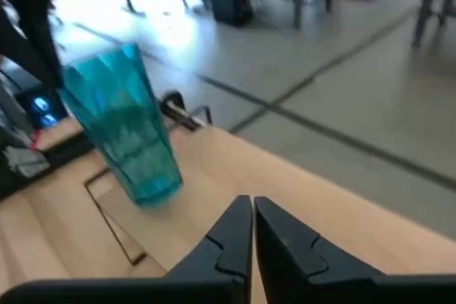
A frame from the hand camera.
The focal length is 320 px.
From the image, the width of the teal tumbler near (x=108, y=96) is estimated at 7.2 cm.
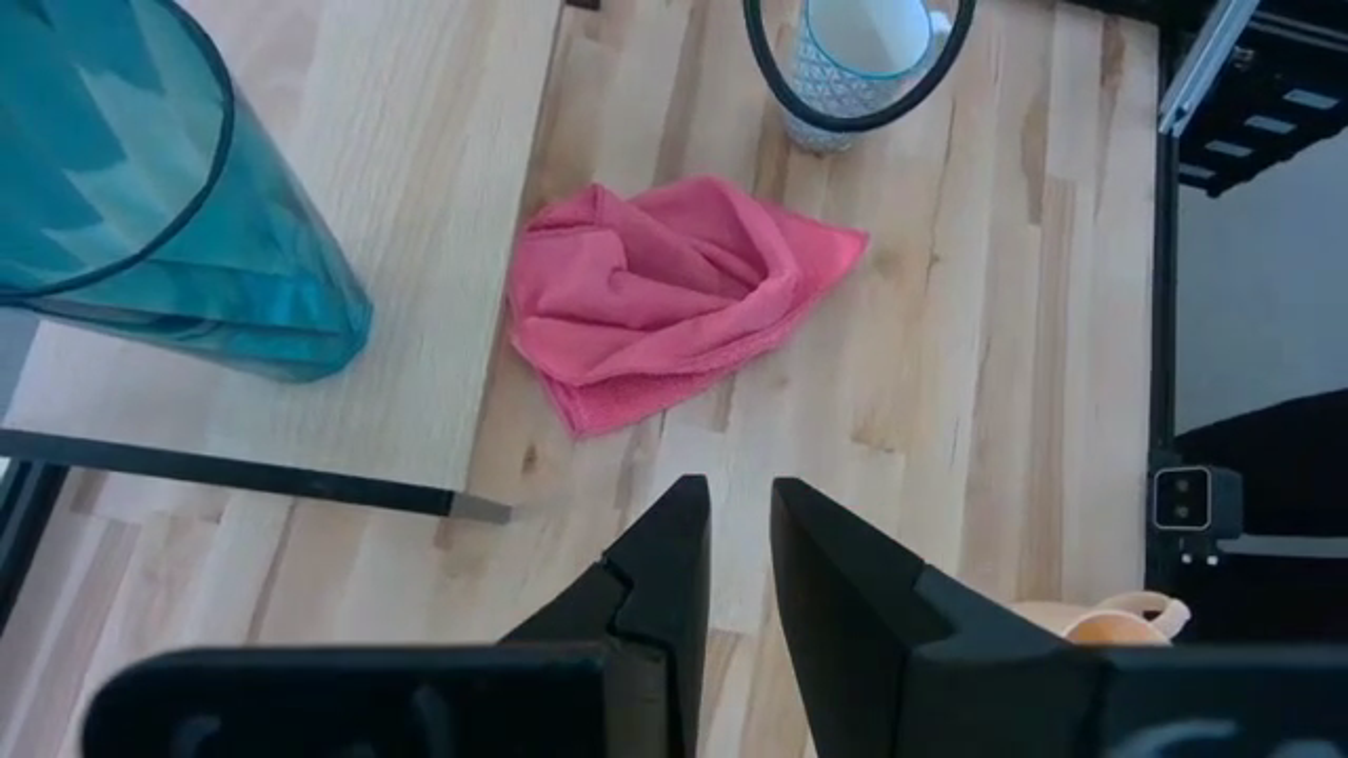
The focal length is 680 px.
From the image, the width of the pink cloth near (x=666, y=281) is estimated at 14.7 cm.
